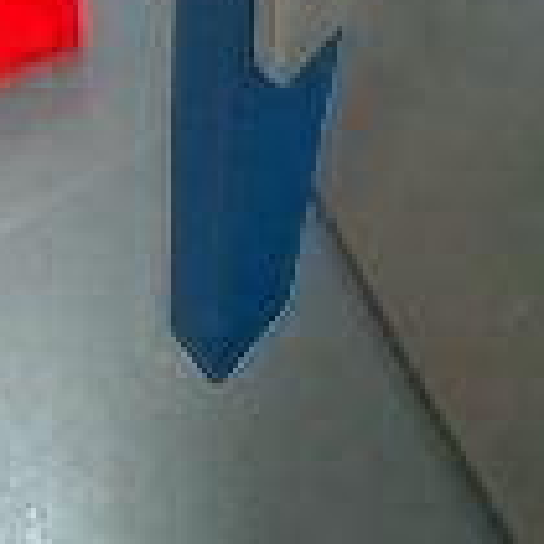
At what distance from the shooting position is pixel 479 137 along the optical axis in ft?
1.080

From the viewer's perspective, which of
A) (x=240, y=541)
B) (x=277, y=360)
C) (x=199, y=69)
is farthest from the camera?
(x=277, y=360)

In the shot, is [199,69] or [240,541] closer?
[199,69]

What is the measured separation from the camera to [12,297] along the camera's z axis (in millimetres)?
347

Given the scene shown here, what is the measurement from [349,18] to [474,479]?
0.509 ft

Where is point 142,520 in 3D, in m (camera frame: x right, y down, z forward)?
(-0.051, 0.072, 0.322)

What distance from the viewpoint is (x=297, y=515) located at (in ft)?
1.082

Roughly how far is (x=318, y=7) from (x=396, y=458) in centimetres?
22.5

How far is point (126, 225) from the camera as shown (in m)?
0.365

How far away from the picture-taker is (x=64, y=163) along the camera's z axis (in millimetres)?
372

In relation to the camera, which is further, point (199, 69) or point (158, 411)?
point (158, 411)

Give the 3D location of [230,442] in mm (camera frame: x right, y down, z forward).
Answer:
(-17, 51, 337)

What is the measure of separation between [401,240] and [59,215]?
0.498ft

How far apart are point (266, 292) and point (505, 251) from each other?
13.5cm

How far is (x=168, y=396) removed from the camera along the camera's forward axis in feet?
1.115

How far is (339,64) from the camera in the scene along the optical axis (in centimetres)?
36.4

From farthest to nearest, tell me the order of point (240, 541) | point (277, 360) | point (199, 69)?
point (277, 360) > point (240, 541) > point (199, 69)

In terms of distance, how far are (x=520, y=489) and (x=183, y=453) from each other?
13.0 cm

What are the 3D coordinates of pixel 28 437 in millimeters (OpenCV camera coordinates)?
(-98, 50, 327)

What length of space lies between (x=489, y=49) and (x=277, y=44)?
8.17 inches

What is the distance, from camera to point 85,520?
319 millimetres

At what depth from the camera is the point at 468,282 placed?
13.13 inches
